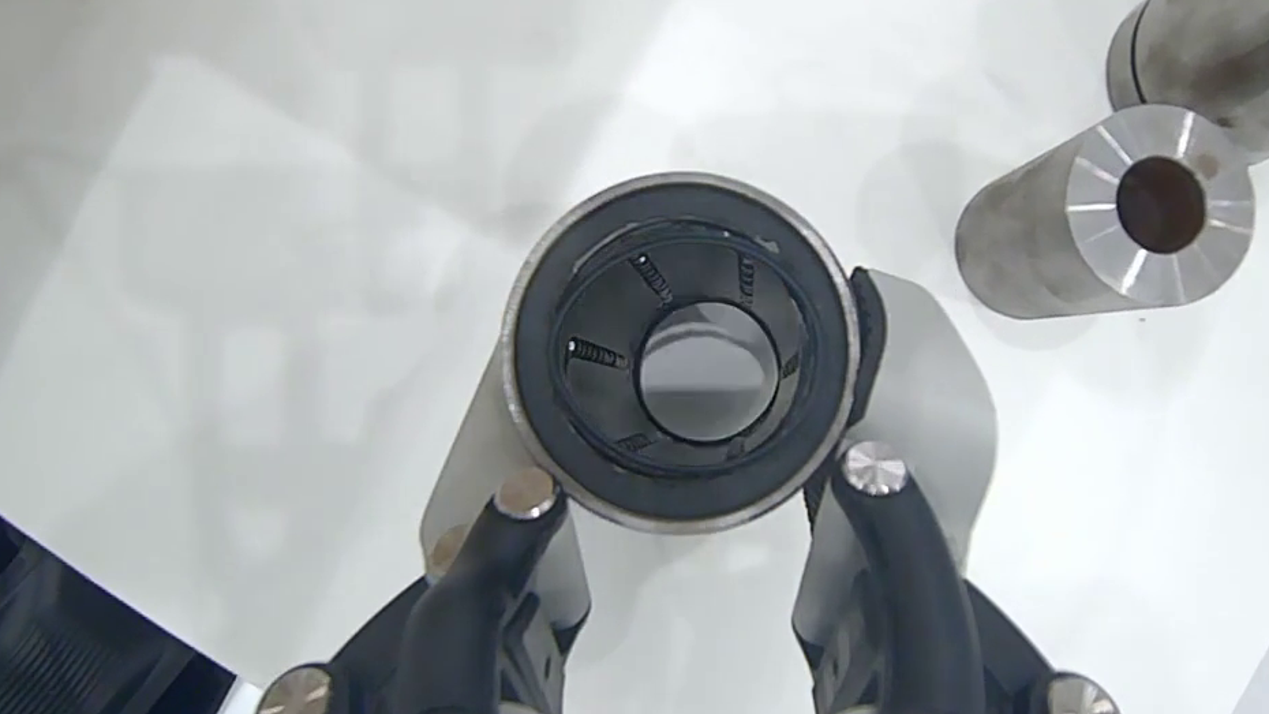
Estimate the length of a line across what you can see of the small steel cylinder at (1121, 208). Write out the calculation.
Physical size: about 6.0 cm
Opposite edges: (958, 222), (1255, 198)
Size in pixels = sqrt((1255 - 958)^2 + (222 - 198)^2) = 298 px
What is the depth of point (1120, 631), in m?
0.162
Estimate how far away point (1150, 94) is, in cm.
15.2
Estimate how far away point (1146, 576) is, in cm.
16.2
